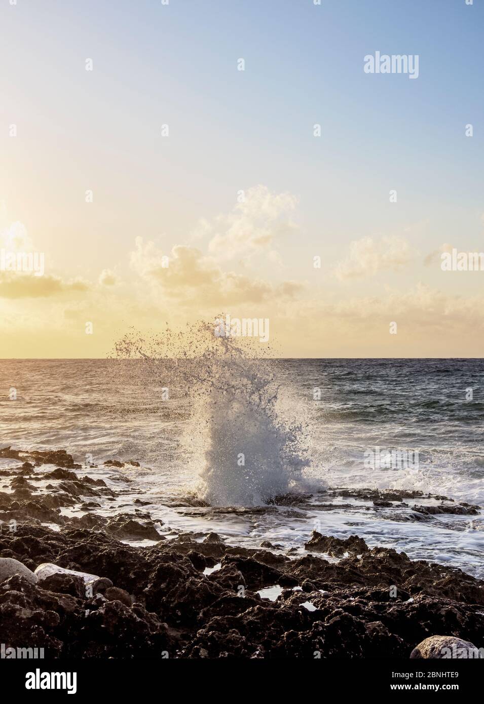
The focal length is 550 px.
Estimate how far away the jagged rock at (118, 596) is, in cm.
516.4
